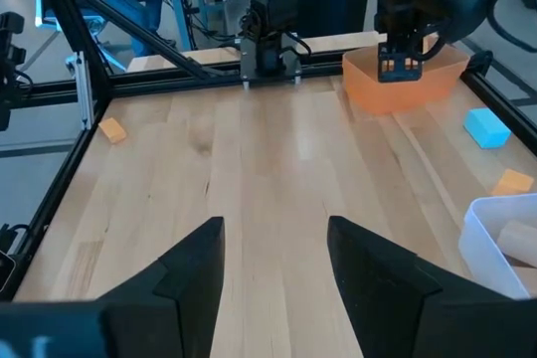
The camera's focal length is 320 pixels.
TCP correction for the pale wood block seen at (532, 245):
29.0 cm right, then 12.7 cm down
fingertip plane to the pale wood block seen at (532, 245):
19.5 cm
